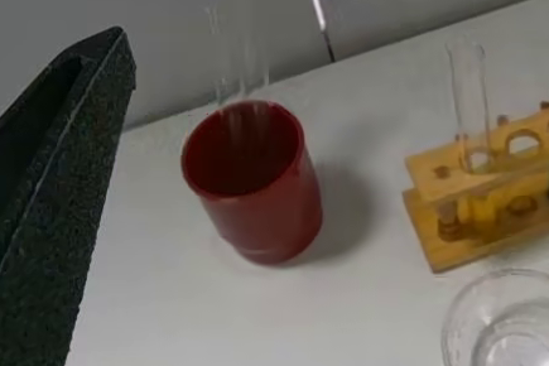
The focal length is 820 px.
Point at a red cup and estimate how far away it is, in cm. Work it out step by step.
Pixel: (246, 162)
Edge pixels: (217, 112), (305, 249)
Size in the image = sqrt((305 - 217)**2 + (249 - 112)**2) = 163 px
True size ~ 11.3 cm
Depth = focal length * true size / size in the image = 820 * 11.3 / 163 = 56.8 cm
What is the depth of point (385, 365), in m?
0.515
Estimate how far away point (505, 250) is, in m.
0.554
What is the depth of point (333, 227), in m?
0.589
